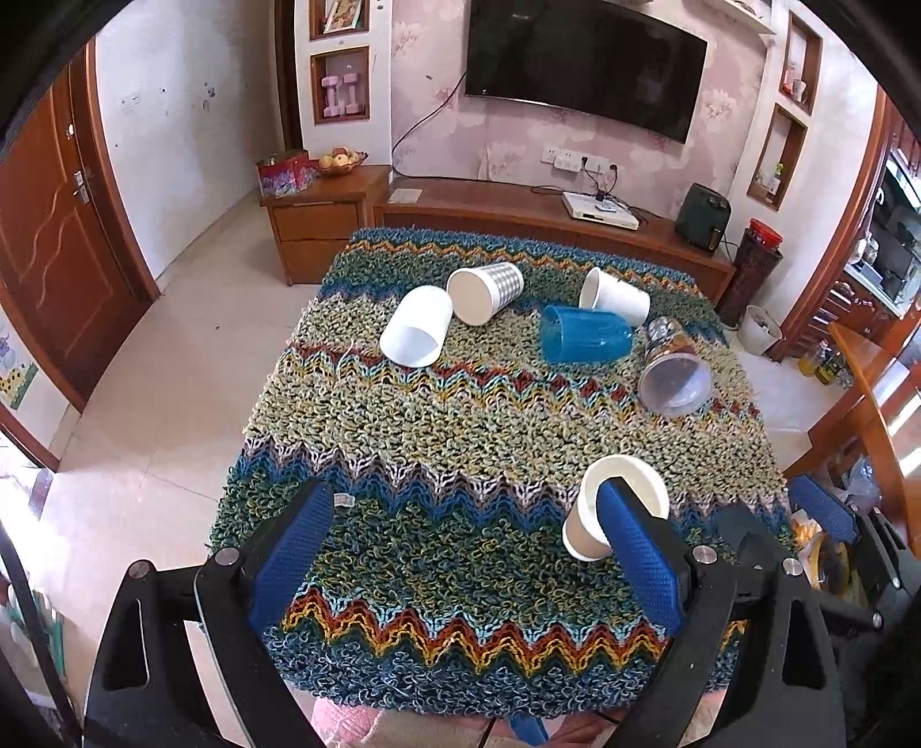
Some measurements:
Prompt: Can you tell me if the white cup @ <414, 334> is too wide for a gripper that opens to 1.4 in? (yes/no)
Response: yes

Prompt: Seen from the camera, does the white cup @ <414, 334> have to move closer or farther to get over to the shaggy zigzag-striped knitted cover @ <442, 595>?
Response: closer

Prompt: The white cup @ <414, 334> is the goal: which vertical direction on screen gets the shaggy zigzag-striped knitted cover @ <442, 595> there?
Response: up

